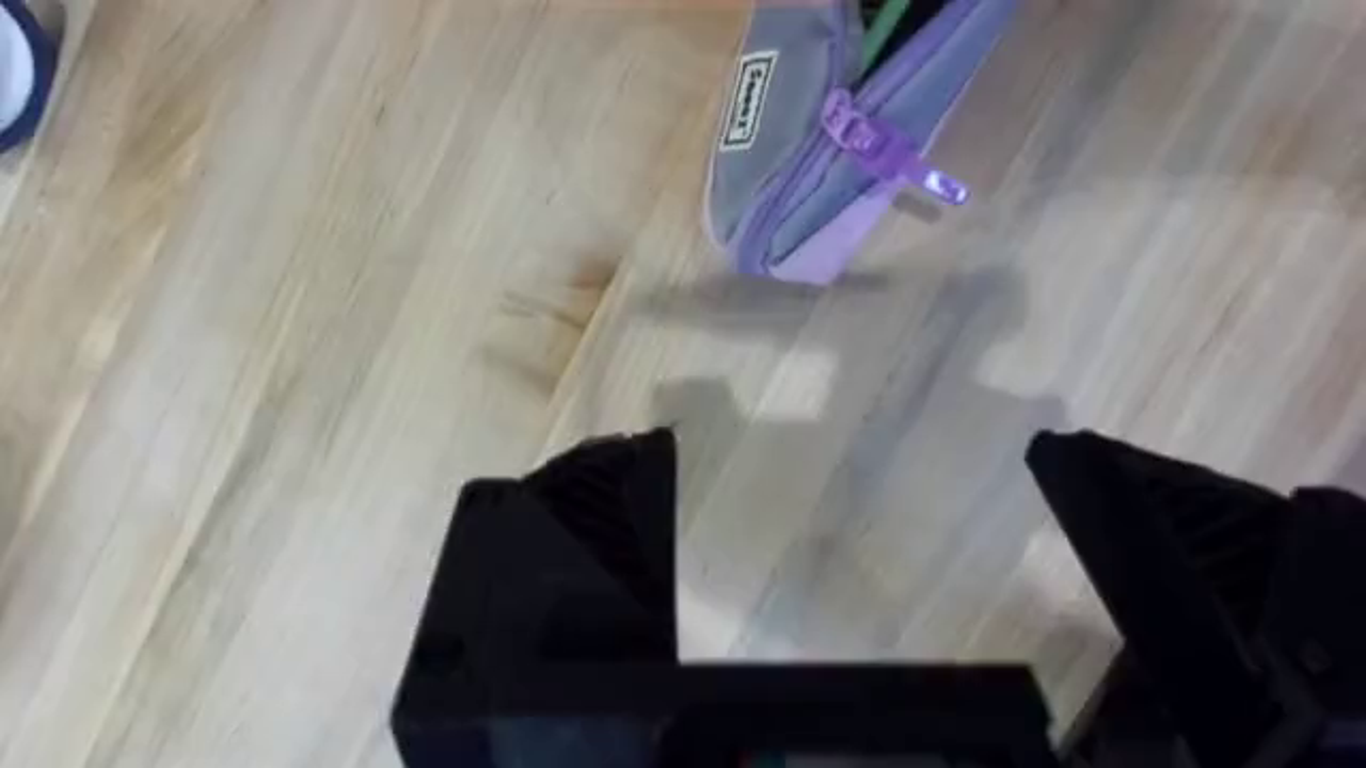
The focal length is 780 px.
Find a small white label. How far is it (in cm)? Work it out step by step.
Location: (756, 65)
Edge pixels: (735, 149), (760, 52)
Apparent span = sqrt((760 - 735)^2 + (149 - 52)^2) = 100 px
Real span ≈ 3.9 cm
Depth = focal length * real span / apparent span = 780 * 3.9 / 100 = 30.4 cm
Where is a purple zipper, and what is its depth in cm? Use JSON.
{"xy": [818, 152], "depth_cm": 27.4}
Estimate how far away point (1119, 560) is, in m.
0.167
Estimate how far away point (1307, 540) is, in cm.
14.3
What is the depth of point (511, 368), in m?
0.389
